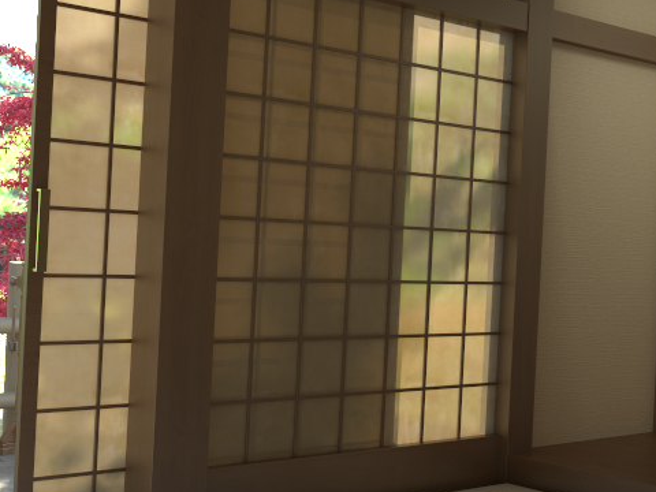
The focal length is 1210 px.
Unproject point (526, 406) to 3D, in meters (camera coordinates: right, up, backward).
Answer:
(1.00, -0.80, -6.03)

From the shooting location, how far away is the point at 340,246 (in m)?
5.31

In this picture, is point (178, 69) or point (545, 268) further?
point (545, 268)

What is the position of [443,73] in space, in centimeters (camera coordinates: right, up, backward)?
(55, 81, -568)

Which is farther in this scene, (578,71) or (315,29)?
(578,71)

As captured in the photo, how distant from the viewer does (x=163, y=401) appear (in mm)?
4637

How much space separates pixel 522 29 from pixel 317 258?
5.40 feet

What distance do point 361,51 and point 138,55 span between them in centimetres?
107

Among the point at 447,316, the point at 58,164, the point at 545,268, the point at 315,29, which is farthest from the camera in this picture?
the point at 545,268

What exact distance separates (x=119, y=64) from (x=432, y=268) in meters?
1.82

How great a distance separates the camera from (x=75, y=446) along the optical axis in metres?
4.63

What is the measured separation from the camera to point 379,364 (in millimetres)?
5489

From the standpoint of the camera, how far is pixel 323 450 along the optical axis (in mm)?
5289

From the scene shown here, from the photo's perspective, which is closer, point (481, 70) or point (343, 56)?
point (343, 56)

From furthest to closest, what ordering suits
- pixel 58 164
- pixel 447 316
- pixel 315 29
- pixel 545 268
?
pixel 545 268, pixel 447 316, pixel 315 29, pixel 58 164

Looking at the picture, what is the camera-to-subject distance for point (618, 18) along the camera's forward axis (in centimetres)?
652

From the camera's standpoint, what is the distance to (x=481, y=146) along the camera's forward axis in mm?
5874

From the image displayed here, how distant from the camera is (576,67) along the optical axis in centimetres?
630

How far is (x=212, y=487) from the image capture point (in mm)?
4854

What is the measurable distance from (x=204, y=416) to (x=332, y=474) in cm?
78

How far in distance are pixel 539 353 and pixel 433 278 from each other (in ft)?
2.85

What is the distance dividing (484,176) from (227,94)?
1.57m

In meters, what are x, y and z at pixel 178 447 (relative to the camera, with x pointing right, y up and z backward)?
(-0.57, -0.77, -4.69)
